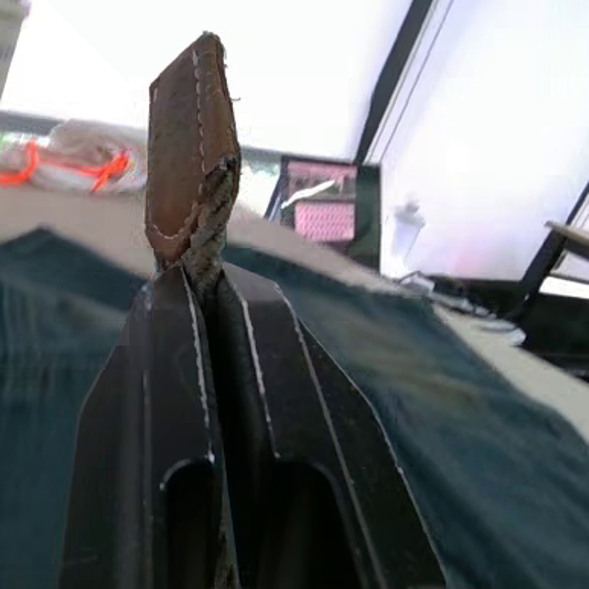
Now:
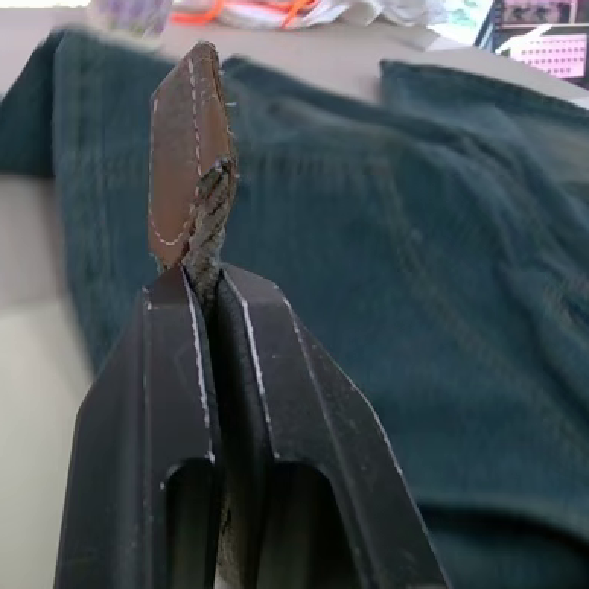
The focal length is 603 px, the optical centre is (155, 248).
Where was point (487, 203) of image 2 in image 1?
hidden
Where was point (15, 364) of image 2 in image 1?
out of view
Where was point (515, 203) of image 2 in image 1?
hidden
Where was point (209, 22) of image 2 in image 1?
[22, 183]
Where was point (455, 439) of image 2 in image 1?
out of view
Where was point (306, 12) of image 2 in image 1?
[117, 178]
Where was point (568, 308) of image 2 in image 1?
hidden
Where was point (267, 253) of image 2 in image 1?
[44, 476]
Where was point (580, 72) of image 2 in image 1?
[351, 234]
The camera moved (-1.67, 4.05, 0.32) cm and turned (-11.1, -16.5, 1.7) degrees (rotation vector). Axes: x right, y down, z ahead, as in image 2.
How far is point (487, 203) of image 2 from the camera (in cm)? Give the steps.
In image 1: hidden, so can't triangulate
Estimated depth ≈ 31.2 cm
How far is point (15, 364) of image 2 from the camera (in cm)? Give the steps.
In image 1: out of view, so can't triangulate
Estimated depth ≈ 20.3 cm
